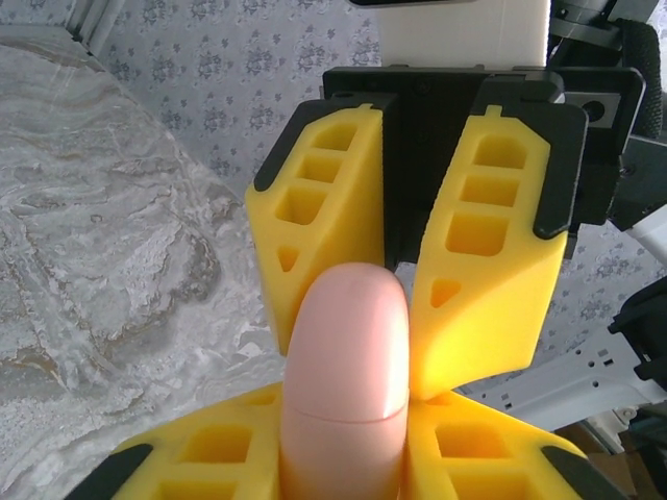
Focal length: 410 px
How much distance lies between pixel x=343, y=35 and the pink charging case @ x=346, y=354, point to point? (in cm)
62.8

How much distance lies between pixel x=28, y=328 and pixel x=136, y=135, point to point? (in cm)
33.2

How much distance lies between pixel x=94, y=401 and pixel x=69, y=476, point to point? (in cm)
5.9

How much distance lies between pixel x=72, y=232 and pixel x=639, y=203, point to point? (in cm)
48.6

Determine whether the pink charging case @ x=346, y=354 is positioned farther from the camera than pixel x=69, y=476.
No.

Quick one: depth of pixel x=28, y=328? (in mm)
350

